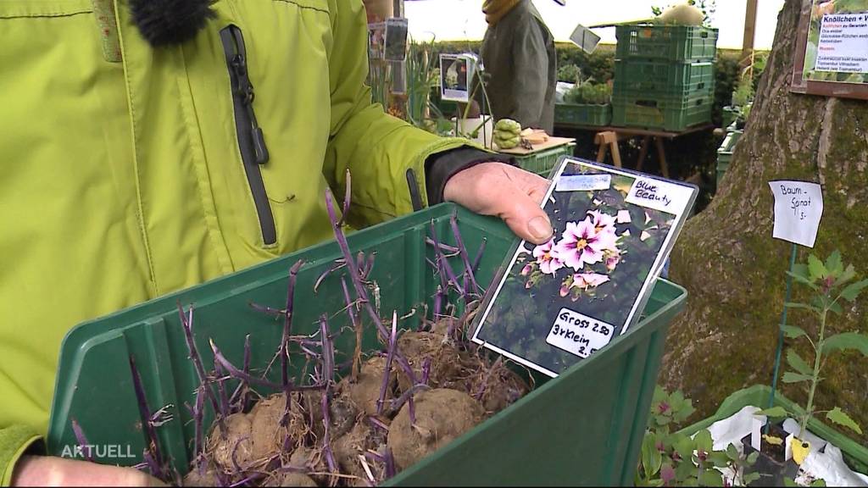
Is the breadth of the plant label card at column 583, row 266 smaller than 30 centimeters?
Yes.
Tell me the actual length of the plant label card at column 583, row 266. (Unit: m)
0.188 meters.
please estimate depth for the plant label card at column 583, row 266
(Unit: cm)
79.4 centimeters.
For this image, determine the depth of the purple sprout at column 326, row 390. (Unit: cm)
76.7 centimeters.
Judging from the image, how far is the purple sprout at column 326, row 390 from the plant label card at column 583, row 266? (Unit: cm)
22.9 centimeters.
